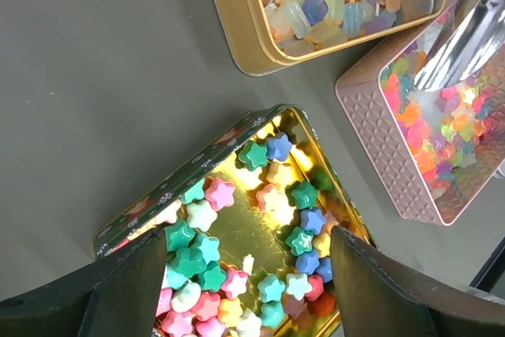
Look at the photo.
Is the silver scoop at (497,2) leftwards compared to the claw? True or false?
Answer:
False
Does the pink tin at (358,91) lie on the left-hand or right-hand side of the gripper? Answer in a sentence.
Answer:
To grasp the pink tin at (358,91), the jaws have to slide right.
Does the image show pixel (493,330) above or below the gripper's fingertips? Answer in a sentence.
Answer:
Pixel (493,330) appears below the gripper's fingertips in the image.
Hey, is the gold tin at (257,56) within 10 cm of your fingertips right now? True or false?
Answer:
False
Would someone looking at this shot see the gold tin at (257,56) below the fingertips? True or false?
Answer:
False.
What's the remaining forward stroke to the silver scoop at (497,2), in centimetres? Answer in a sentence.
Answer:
To be level with the silver scoop at (497,2), the gripper must still advance 23.4 cm.
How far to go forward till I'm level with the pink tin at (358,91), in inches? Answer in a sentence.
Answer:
The gripper's remaining advance to be level with the pink tin at (358,91) is 7.3 in.
